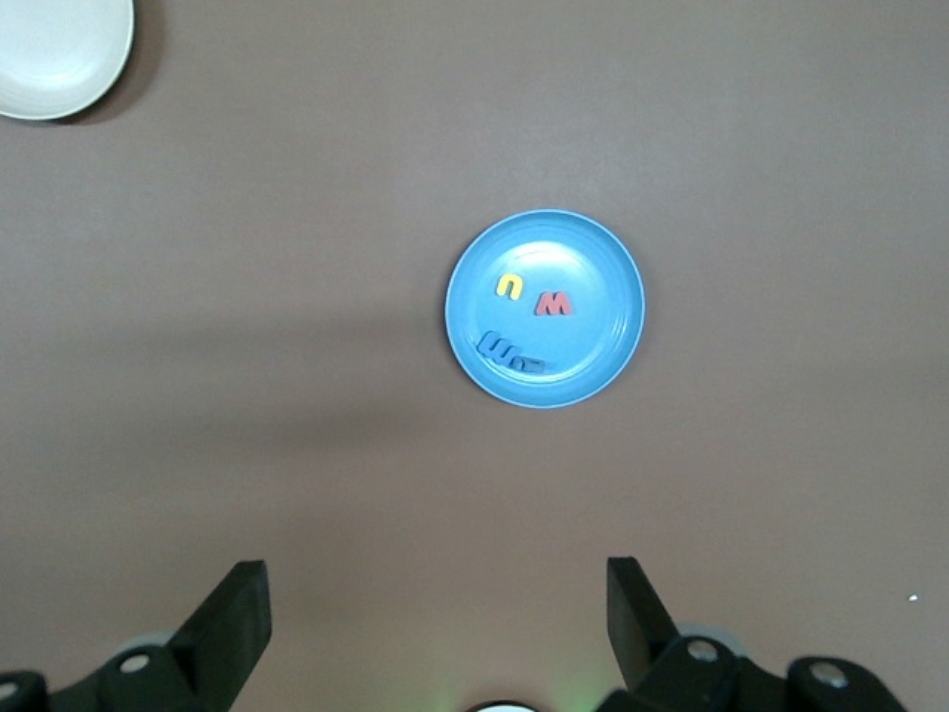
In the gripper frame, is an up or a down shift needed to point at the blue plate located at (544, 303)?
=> up
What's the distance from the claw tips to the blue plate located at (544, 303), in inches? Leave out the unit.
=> 17.4
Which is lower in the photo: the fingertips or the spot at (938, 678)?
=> the spot at (938, 678)
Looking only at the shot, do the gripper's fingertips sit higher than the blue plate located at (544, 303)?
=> no
